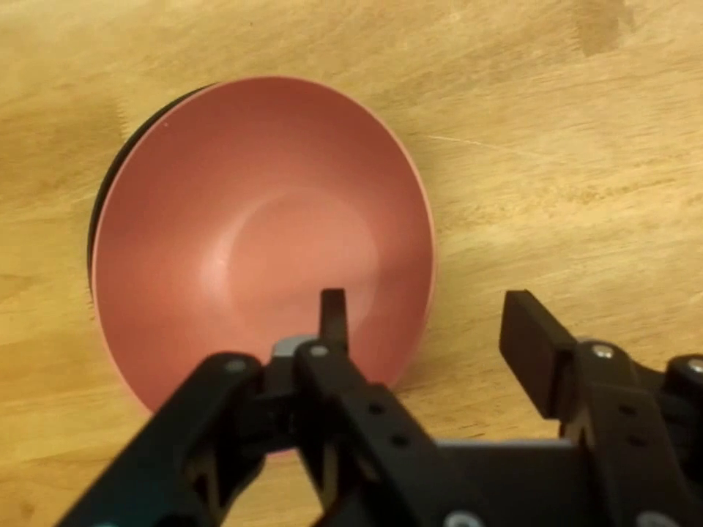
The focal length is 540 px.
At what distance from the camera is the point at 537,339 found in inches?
5.69

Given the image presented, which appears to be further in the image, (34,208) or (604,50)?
(34,208)

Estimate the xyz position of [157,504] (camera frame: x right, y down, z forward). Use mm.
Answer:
(-29, 36, 79)

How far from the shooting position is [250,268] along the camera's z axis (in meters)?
0.318

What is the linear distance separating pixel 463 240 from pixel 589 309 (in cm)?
7.8

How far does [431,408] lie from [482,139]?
0.157 m

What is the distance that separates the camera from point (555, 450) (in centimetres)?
9.6

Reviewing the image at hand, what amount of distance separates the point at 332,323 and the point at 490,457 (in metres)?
0.058

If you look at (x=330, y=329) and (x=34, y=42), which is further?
(x=34, y=42)

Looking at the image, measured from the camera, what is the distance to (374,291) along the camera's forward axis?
0.306 meters

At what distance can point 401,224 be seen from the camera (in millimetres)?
280

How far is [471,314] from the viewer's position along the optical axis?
31.1 cm

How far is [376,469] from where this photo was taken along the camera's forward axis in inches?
3.20

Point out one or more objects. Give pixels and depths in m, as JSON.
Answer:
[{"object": "brown bowl", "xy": [266, 220], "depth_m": 0.316}]

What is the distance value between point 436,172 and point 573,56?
0.312ft

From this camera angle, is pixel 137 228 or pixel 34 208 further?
pixel 34 208

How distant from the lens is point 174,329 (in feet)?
0.975

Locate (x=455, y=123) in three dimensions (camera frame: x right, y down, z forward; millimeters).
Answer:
(58, -80, 308)
